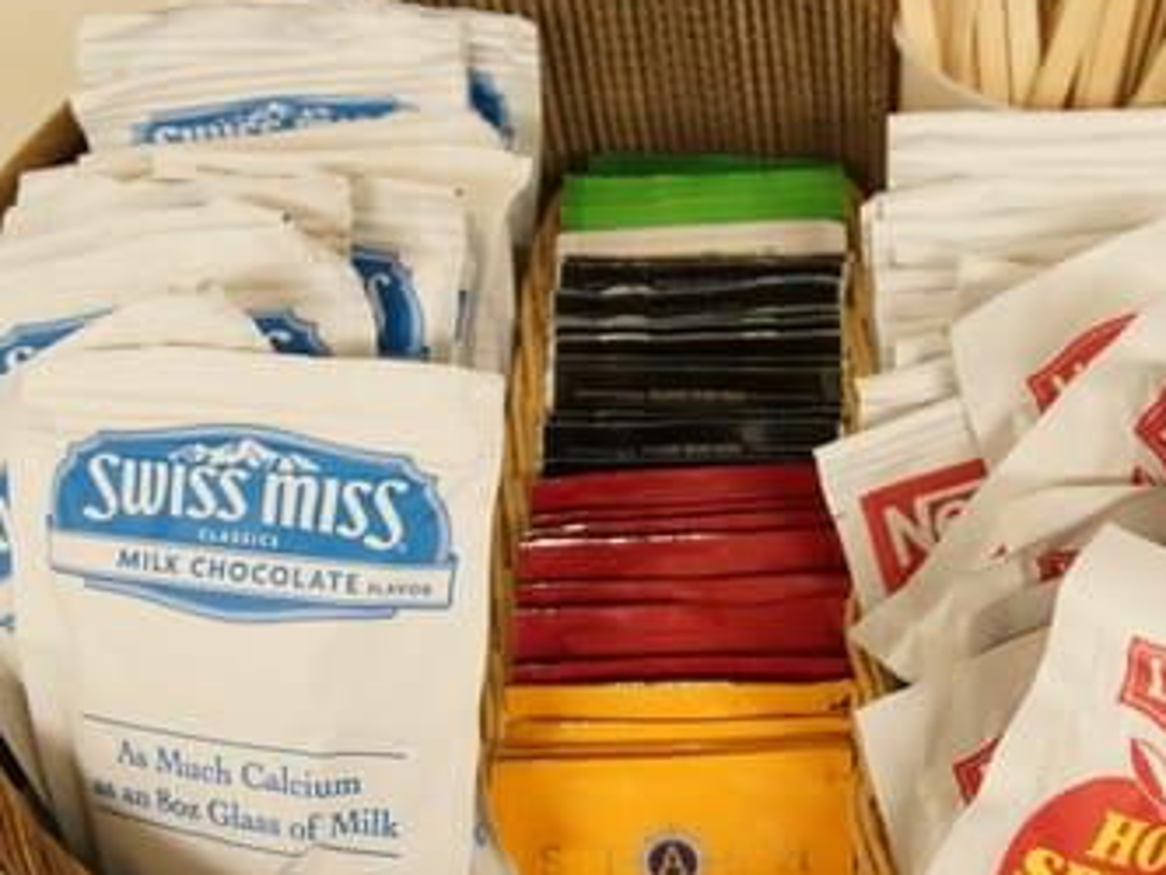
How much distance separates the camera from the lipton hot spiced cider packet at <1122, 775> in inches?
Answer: 17.3 in
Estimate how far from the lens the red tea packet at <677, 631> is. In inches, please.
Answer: 19.7 in
